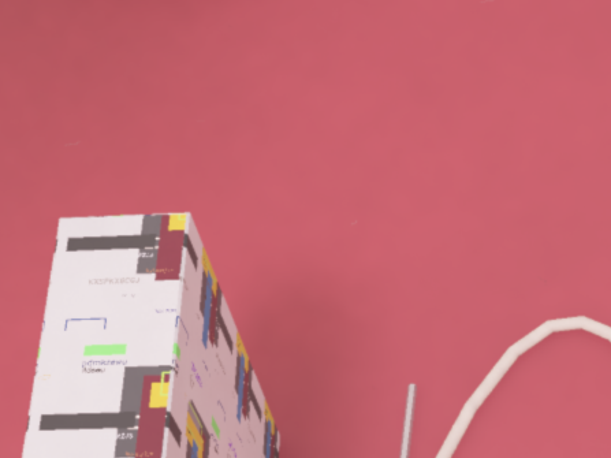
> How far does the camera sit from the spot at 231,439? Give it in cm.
44.8 cm
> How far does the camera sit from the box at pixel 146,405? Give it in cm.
37.1 cm
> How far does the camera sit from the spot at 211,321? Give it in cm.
42.5 cm
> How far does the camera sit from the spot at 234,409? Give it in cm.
45.5 cm
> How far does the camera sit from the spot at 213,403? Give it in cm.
42.4 cm
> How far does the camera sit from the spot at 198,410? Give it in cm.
40.3 cm
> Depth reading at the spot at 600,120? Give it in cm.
59.9 cm
